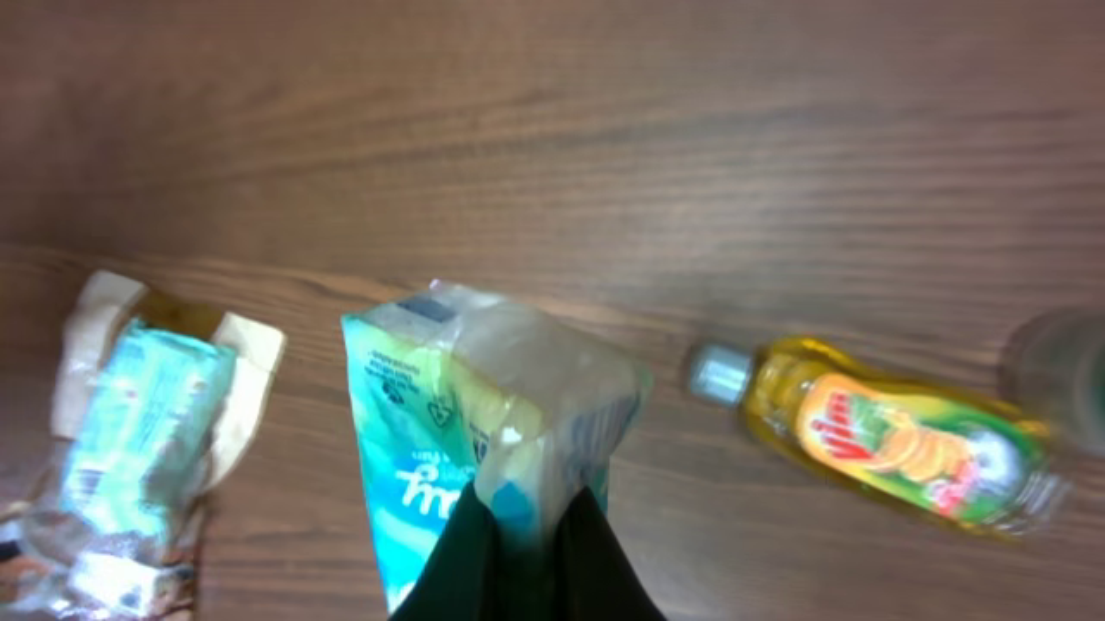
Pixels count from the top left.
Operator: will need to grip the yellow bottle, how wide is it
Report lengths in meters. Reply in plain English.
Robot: I'd put it at 0.05 metres.
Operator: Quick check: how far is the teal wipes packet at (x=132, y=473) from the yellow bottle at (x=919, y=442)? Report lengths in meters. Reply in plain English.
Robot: approx 0.41 metres
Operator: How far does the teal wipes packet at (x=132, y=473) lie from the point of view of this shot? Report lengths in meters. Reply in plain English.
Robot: The depth is 0.32 metres.
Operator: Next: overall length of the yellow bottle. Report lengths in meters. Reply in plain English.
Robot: It's about 0.19 metres long.
